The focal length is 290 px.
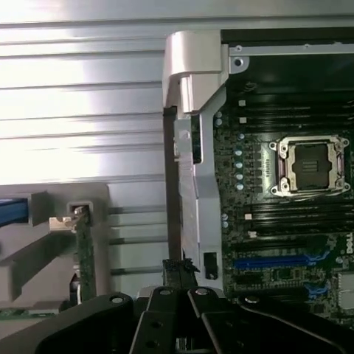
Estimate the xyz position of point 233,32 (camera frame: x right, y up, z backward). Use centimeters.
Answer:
(4.0, 10.2, -20.6)

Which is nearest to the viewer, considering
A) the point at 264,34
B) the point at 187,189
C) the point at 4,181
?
the point at 264,34

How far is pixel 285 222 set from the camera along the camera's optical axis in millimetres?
365

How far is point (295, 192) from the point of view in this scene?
0.36m

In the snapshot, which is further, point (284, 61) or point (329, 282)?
point (329, 282)

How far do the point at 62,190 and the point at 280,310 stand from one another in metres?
0.32

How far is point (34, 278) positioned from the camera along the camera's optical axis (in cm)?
36.1

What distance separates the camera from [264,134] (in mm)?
362

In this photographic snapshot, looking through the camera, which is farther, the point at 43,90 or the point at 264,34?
the point at 43,90

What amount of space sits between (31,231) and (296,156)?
346 millimetres

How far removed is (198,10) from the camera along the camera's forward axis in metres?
0.37

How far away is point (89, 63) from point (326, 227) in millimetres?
364

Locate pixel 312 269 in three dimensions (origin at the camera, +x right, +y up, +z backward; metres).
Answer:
(0.171, -0.118, -0.372)

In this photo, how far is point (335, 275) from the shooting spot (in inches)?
14.71

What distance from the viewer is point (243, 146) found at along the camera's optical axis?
0.36 meters

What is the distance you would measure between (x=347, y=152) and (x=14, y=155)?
42.0 centimetres

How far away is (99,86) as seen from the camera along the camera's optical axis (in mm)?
367

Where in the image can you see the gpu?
(83, 254)
